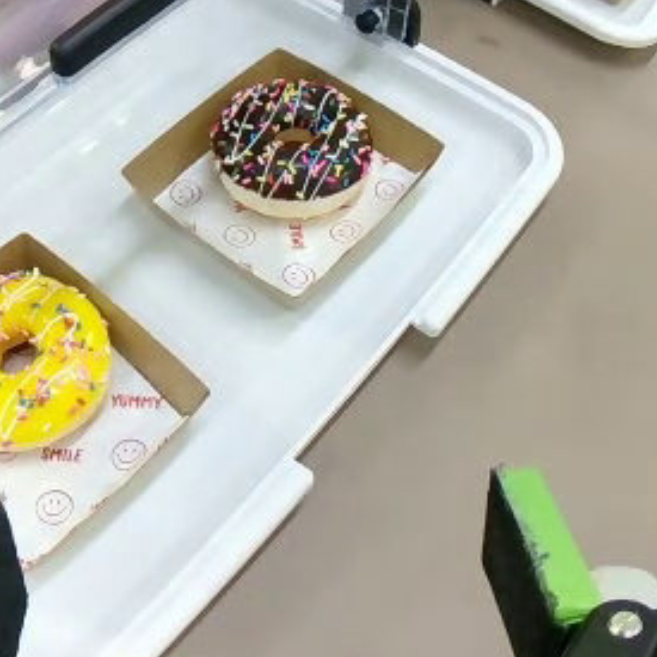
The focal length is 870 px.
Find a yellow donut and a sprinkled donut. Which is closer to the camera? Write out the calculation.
Yellow donut: pixel (27, 407), depth ≈ 40.2 cm
Sprinkled donut: pixel (292, 137), depth ≈ 48.8 cm
Compare the depths: 40.2 < 48.8
Answer: yellow donut
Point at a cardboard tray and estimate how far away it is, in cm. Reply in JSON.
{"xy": [400, 137], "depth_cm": 51.5}
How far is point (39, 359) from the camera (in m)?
0.415
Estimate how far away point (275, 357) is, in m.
0.450
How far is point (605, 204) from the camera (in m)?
0.515
